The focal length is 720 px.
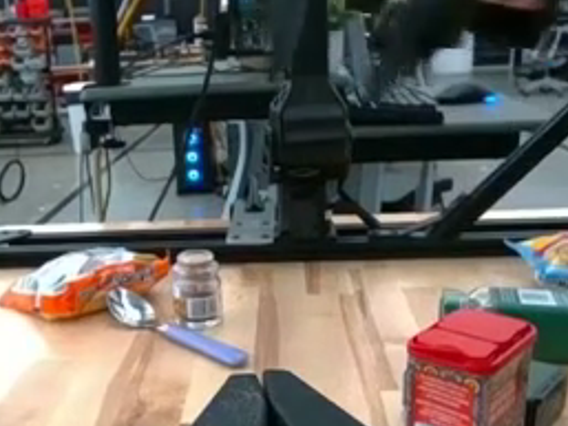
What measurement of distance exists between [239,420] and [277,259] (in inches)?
26.82

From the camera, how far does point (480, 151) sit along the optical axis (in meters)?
1.224

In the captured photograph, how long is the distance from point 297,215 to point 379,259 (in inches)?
3.81

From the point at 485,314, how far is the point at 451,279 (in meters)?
0.298

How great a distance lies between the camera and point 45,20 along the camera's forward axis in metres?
4.771

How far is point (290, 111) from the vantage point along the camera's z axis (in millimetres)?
705

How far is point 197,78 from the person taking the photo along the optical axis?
1.288 m

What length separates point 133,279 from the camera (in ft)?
2.103

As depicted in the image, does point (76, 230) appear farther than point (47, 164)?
No

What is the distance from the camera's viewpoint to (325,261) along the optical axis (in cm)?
76.0

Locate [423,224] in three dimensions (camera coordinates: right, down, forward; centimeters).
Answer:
(15.1, 1.4, 82.5)

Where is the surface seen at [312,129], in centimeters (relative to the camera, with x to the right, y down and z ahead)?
(2.5, -8.0, 71.1)

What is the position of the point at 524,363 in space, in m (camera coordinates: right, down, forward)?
(0.126, 0.080, 0.391)

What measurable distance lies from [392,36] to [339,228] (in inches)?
18.79

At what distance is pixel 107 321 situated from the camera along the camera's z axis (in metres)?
0.616

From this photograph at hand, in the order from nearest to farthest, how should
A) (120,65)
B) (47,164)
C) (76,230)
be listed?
1. (76,230)
2. (120,65)
3. (47,164)

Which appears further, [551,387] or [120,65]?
[120,65]

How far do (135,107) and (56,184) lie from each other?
3.588 m

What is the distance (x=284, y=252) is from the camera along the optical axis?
2.507 feet

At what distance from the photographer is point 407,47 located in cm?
36.4

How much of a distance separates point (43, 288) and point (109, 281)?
2.37 inches

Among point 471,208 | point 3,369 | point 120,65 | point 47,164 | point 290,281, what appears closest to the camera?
point 3,369
